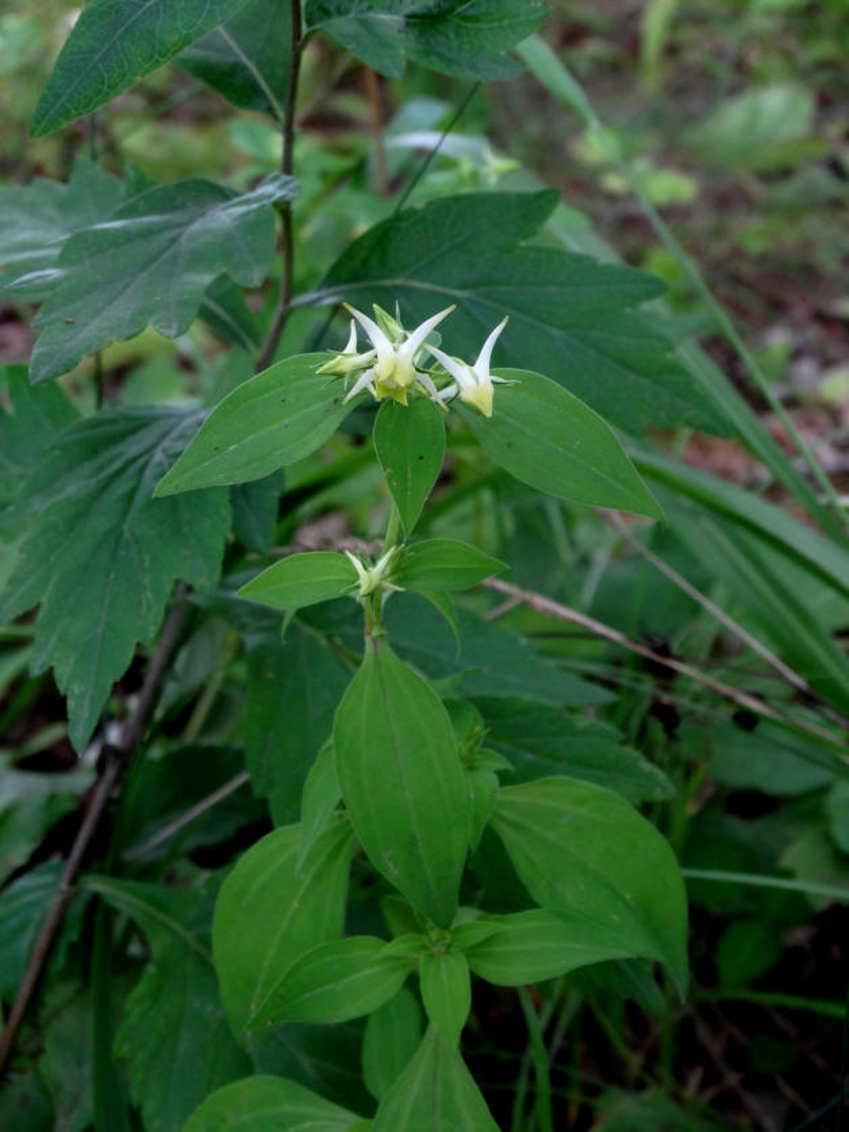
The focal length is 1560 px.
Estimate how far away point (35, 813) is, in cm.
57.2
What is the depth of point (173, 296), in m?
0.403
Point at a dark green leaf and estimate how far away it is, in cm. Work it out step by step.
Position in the image: (531, 295)
Opposite edges: (369, 230), (710, 413)
Size in the image = √((710 - 369)² + (413 - 230)²) = 387 px
Physical size ≈ 11.0 cm
Distance = focal length × physical size / size in the image = 1560 × 11.0 / 387 = 44.3 cm
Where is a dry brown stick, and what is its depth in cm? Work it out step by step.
Position in the image: (707, 603)
Opposite edges: (602, 514), (813, 693)
Size in the image = √((813 - 602)² + (693 - 514)²) = 277 px
Physical size ≈ 9.1 cm
Distance = focal length × physical size / size in the image = 1560 × 9.1 / 277 = 51.2 cm
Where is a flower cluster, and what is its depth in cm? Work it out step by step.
Position in the image: (407, 363)
Opposite edges: (341, 350), (508, 383)
Size in the image = √((508 - 341)² + (383 - 350)²) = 170 px
Physical size ≈ 3.6 cm
Distance = focal length × physical size / size in the image = 1560 × 3.6 / 170 = 33.0 cm
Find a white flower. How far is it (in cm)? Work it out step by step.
Position in the image: (394, 356)
Opposite edges: (375, 395), (446, 307)
Size in the image = √((446 - 375)² + (395 - 307)²) = 113 px
Physical size ≈ 2.3 cm
Distance = focal length × physical size / size in the image = 1560 × 2.3 / 113 = 31.8 cm
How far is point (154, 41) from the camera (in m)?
0.375
